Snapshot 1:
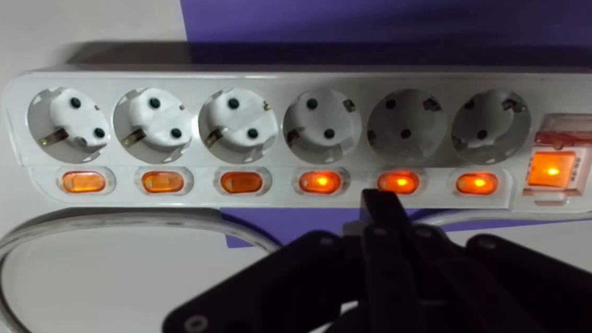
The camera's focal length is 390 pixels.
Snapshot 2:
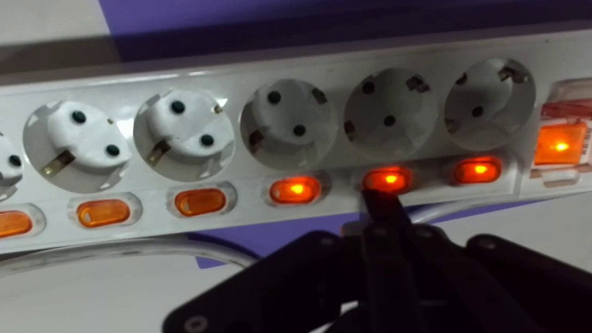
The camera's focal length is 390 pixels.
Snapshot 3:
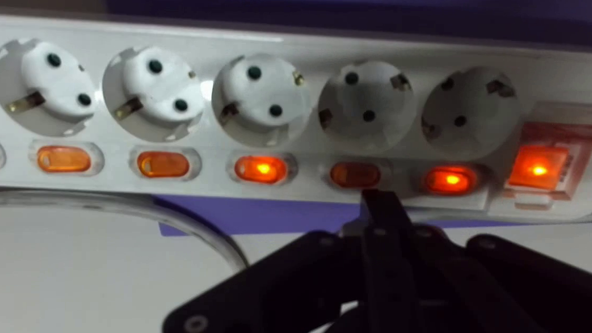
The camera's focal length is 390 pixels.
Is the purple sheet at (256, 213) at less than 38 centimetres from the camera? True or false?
true
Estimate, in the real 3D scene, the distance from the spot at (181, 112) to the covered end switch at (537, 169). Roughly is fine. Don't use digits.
sixteen centimetres
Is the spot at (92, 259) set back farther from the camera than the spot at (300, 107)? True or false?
true
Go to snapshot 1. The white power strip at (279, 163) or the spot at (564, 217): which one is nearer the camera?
the white power strip at (279, 163)
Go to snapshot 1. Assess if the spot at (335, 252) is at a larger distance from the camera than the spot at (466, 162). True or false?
false
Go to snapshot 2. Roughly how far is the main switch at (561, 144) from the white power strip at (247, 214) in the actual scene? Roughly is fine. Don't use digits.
fifteen centimetres
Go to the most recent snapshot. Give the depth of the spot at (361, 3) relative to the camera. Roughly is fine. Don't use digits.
seventeen centimetres
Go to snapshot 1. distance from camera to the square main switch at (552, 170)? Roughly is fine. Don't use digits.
twenty centimetres
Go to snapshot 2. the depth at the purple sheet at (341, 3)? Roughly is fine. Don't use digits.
eighteen centimetres
